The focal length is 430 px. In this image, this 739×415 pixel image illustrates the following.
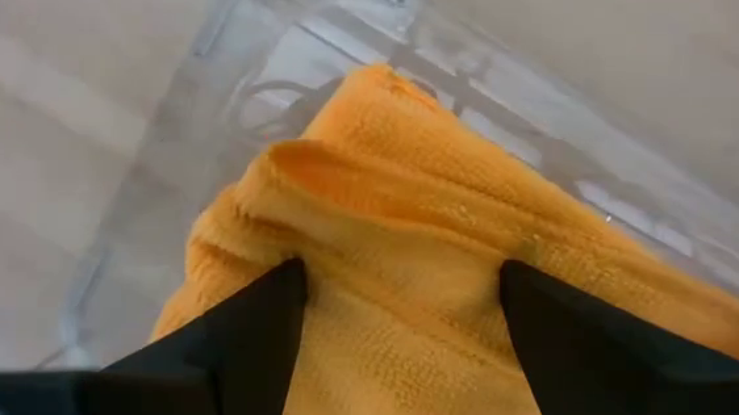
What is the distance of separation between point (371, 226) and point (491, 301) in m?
0.037

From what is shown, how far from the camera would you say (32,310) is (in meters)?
0.129

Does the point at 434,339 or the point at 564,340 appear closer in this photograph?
the point at 564,340

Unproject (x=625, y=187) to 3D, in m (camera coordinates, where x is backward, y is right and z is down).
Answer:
(-0.119, 0.071, -0.006)

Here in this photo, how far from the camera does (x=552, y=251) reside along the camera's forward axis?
0.352 feet

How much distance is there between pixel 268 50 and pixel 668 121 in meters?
0.110

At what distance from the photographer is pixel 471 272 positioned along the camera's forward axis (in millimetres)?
108

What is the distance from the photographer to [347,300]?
11.0cm

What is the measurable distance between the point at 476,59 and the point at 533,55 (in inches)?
0.59

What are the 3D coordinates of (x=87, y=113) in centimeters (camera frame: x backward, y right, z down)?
(-11.9, -7.8, -2.6)

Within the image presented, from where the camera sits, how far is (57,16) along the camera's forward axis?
114 millimetres

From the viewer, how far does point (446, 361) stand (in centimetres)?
11.1

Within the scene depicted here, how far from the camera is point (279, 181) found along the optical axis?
99 mm

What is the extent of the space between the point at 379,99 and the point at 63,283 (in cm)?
10.9

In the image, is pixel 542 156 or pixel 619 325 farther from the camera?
pixel 542 156

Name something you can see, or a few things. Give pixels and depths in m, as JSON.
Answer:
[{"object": "tub", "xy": [179, 149], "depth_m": 0.120}]

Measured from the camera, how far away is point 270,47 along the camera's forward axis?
0.114 meters

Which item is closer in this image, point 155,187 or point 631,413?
point 631,413
